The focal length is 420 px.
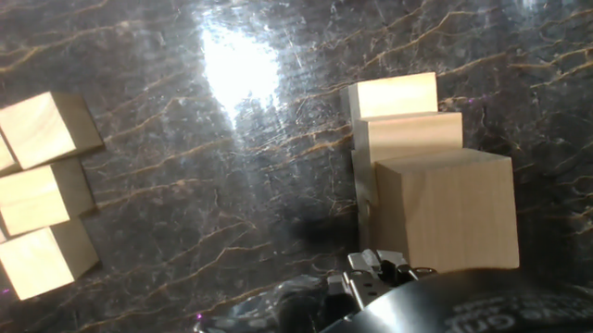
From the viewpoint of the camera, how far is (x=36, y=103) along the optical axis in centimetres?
32.7

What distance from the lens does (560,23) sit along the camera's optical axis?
1.233ft

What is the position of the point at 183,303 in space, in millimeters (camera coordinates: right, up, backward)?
(-114, -130, -406)

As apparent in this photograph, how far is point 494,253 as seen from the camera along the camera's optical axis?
22.3cm

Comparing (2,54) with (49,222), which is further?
(2,54)

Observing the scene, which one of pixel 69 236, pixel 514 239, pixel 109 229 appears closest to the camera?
pixel 514 239

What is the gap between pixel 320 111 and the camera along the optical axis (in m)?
0.38

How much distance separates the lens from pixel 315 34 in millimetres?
374

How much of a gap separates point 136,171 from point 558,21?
1.327ft

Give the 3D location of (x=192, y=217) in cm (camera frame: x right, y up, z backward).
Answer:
(-10.4, -4.6, -39.5)

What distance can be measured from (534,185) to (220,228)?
0.30 metres

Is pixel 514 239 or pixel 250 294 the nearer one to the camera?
pixel 514 239

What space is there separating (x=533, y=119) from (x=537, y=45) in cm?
6.6

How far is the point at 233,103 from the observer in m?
0.38

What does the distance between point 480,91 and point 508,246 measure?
7.99 inches

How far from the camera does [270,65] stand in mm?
377

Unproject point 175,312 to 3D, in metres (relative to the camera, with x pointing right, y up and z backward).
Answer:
(-0.123, -0.138, -0.407)

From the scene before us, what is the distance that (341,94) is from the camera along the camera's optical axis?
1.255 ft

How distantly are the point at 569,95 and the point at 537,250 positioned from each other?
14.8 cm

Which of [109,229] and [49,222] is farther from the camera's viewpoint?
[109,229]

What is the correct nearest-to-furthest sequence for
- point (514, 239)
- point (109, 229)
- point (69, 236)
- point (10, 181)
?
point (514, 239), point (10, 181), point (69, 236), point (109, 229)

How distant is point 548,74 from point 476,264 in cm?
24.8

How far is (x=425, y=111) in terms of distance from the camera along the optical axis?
1.070 feet
